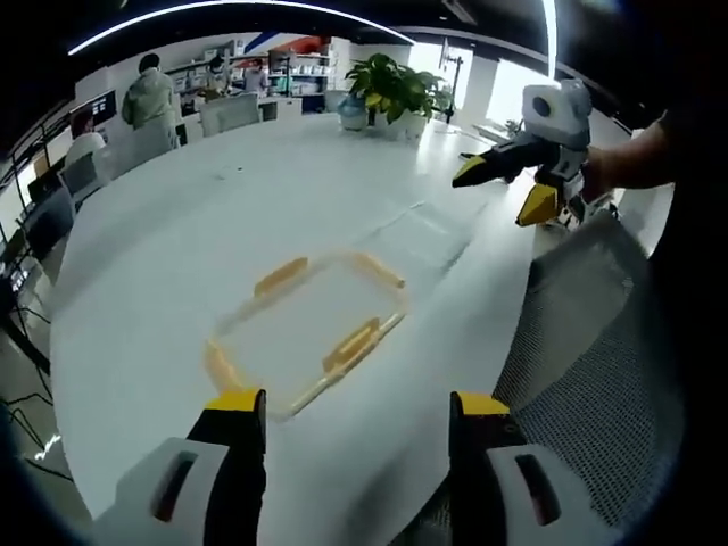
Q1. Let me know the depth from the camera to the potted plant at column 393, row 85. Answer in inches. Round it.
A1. 23 inches

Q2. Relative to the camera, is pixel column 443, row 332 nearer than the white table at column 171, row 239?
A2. yes

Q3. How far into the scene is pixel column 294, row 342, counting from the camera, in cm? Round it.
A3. 20 centimetres

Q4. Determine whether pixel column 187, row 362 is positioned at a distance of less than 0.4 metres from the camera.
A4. yes

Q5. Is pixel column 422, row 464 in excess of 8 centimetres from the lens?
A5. yes

